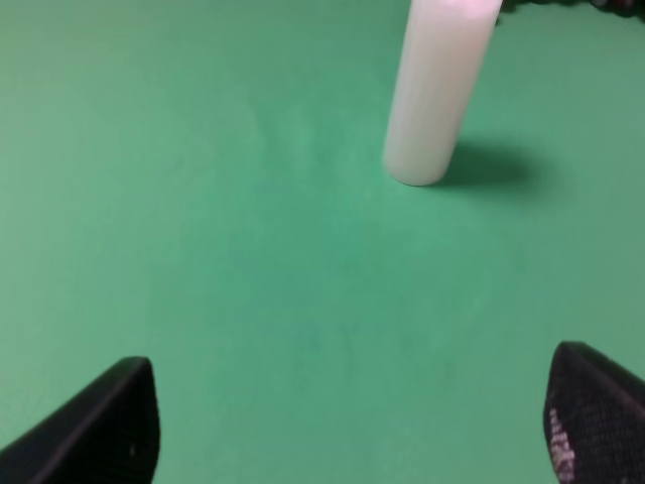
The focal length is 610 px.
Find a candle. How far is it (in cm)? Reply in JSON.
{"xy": [448, 30], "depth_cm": 32.2}
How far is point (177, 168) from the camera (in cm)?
42.5
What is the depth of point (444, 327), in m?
0.351
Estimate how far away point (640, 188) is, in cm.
42.5
